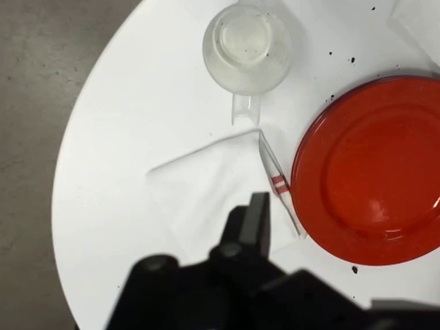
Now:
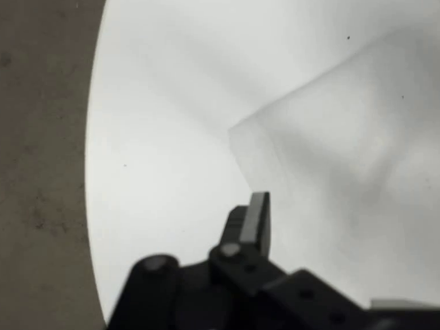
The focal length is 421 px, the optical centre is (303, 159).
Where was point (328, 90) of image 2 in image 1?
[198, 160]
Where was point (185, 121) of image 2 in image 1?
[117, 169]
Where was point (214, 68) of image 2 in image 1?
[137, 144]
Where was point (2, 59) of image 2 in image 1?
out of view
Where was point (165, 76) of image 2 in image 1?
[107, 146]
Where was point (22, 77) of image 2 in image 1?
out of view
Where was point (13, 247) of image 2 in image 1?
out of view
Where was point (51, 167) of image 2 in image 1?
out of view
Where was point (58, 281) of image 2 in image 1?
out of view
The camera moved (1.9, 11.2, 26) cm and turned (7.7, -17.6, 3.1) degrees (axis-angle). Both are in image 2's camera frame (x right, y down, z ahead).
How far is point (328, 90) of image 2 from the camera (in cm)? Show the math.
In image 1: (198, 160)
Lens distortion: small
Without the rotation = (198, 160) rotated by (-7.7, 17.6, -3.1) degrees = (331, 219)
Disparity in y = 219 - 90 = 129 px
Pixels from centre = 219 - 159 = 60 px
Depth = (focal length * move down - pixels from centre * move ahead) / disparity = (421 * 11.2 - 60 * 26) / 129 = (4715.2 - 1560) / 129 = 3155.2 / 129 = 24.5 cm
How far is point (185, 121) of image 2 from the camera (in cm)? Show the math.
In image 1: (117, 169)
Lens distortion: small
Without the rotation = (117, 169) rotated by (-7.7, 17.6, -3.1) degrees = (258, 229)
Disparity in y = 229 - 121 = 108 px
Pixels from centre = 229 - 159 = 70 px
Depth = (focal length * move down - pixels from centre * move ahead) / disparity = (421 * 11.2 - 70 * 26) / 108 = (4715.2 - 1820) / 108 = 2895.2 / 108 = 26.8 cm
